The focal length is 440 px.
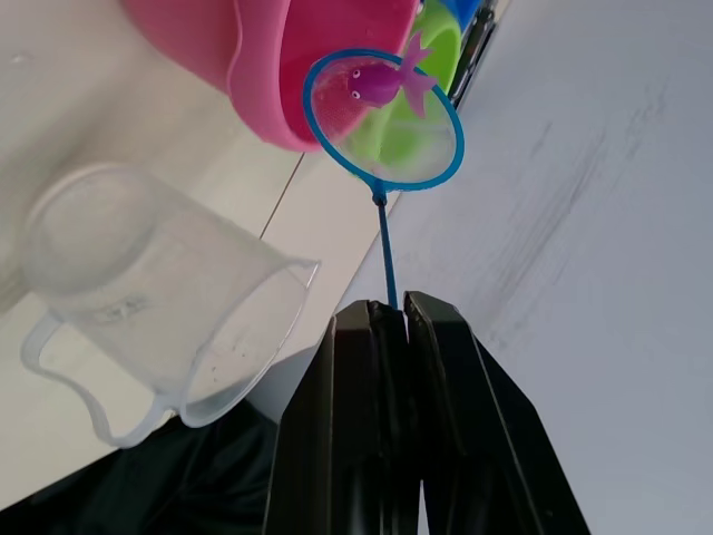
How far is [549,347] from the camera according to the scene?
60.8cm

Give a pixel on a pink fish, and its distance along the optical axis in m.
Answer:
[381, 85], 0.177 m

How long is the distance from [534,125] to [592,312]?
269 mm

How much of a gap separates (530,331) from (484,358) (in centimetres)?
59.8

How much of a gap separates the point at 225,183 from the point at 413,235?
0.42 meters

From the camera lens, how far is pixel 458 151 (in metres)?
0.18

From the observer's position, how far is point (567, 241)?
598 mm

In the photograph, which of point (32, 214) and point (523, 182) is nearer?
point (32, 214)

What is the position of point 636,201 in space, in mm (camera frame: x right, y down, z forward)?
(365, -82, 562)

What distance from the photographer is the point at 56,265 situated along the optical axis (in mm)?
198

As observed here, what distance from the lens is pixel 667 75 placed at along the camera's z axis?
1.777 feet

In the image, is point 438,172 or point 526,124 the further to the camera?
point 526,124

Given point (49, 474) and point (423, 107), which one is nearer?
point (423, 107)

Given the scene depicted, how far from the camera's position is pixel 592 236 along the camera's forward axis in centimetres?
58.6

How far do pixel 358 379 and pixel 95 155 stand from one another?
7.38 inches

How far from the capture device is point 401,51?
0.690ft

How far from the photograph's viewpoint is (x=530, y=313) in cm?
61.9

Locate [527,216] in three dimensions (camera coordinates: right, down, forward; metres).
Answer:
(0.242, -0.067, 0.616)
